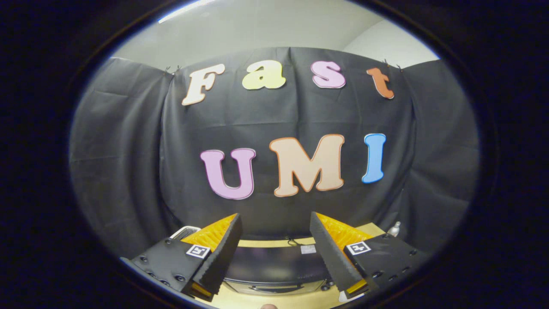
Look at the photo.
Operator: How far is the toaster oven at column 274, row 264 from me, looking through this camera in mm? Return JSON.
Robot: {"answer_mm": 319}
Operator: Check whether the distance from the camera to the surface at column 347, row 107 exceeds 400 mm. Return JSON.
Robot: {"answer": true}
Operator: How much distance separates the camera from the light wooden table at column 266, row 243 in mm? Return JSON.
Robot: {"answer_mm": 637}
